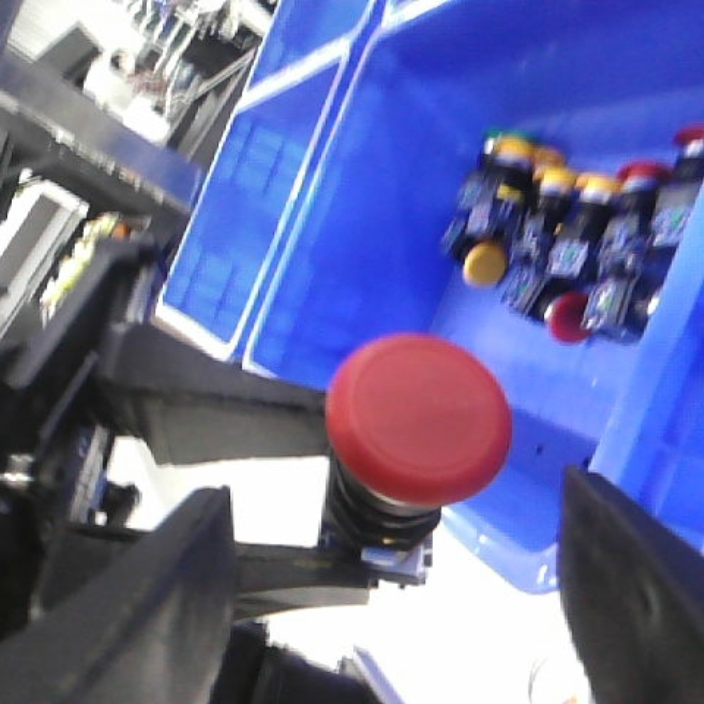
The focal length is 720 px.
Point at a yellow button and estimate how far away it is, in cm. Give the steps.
Position in the image: (484, 263)
Edge pixels: (485, 242), (485, 285)
Size in pixels = 285 − 242 = 43 px
Actual size ≈ 3.6 cm
Distance = focal length × actual size ÷ size in pixels = 720 × 3.6 ÷ 43 = 60.3 cm
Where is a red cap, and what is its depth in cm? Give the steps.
Position in the image: (420, 418)
Edge pixels: (335, 378), (503, 462)
Size in pixels = √((503 − 335)² + (462 − 378)²) = 188 px
Actual size ≈ 3.8 cm
Distance = focal length × actual size ÷ size in pixels = 720 × 3.8 ÷ 188 = 14.6 cm
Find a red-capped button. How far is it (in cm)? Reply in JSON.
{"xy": [703, 131], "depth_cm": 44.1}
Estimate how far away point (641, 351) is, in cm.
25.7
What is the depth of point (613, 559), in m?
0.09
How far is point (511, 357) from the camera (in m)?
0.57
